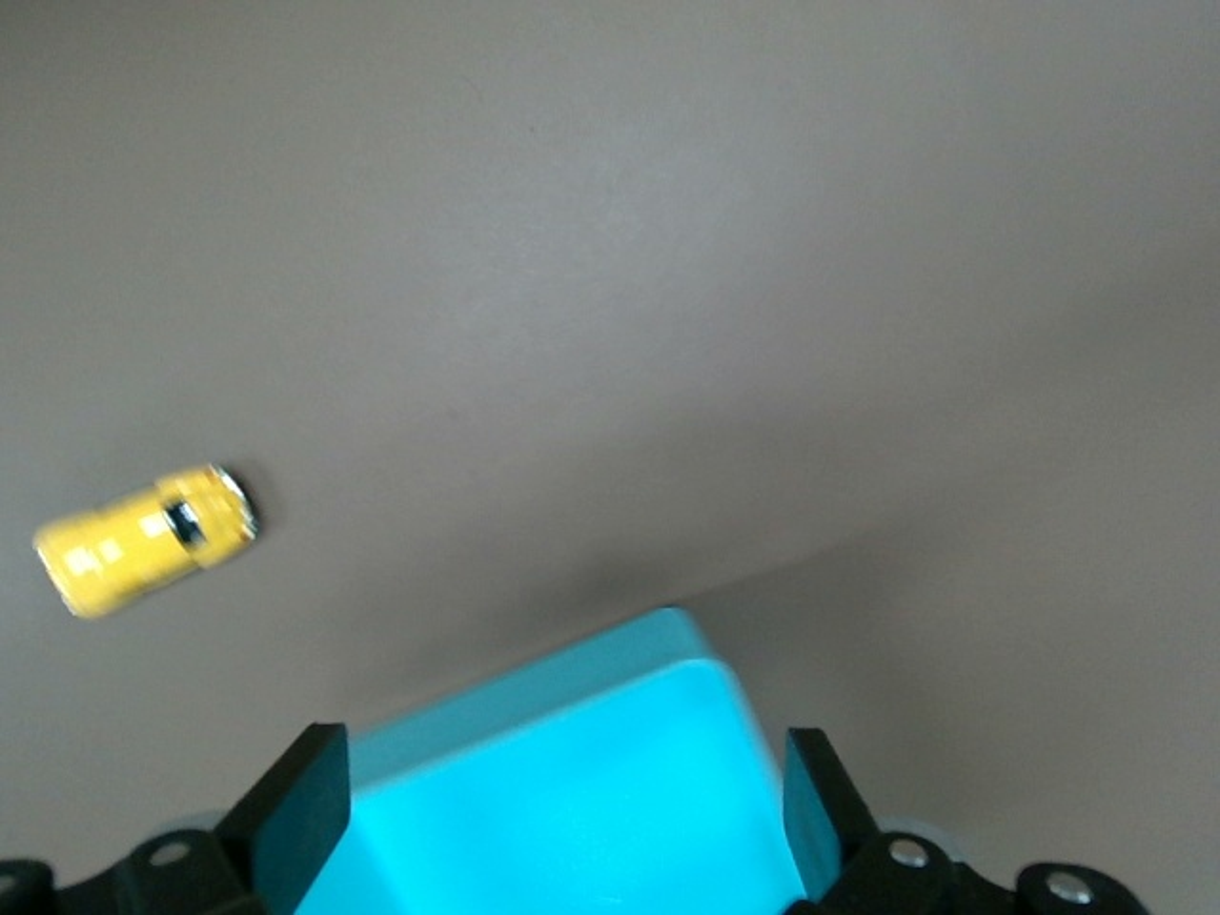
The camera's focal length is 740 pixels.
Looking at the picture, what's the actual width of the yellow beetle car?
About 4.9 cm.
How far into the scene is the yellow beetle car, counting from the camera?
About 36.6 cm.
